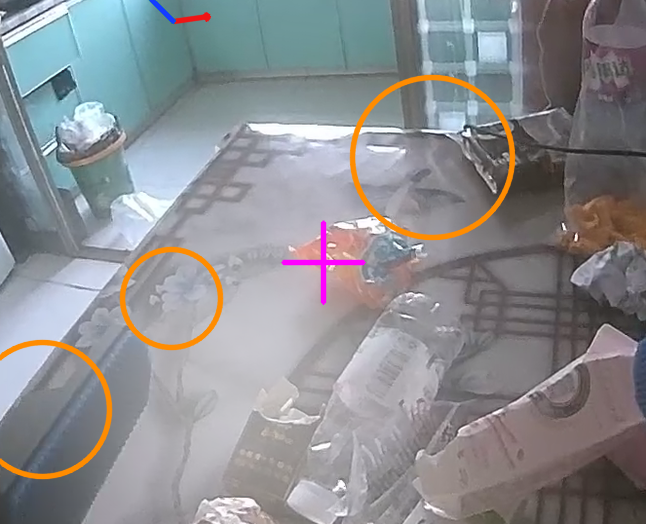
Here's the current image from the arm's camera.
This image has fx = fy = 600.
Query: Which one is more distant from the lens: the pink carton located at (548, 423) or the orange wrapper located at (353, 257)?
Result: The orange wrapper.
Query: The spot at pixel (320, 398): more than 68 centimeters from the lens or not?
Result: No.
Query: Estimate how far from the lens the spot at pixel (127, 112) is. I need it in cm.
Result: Approximately 249.3 centimeters.
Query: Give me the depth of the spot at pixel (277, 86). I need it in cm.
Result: Approximately 280.0 centimeters.
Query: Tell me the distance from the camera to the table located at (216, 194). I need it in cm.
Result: Approximately 69.5 centimeters.
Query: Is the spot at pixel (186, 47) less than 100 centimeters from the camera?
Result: No.
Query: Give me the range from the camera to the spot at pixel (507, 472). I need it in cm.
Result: Approximately 27.8 centimeters.
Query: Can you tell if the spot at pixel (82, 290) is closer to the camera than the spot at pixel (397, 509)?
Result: No.
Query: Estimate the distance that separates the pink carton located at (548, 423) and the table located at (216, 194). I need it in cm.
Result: Approximately 49.9 centimeters.
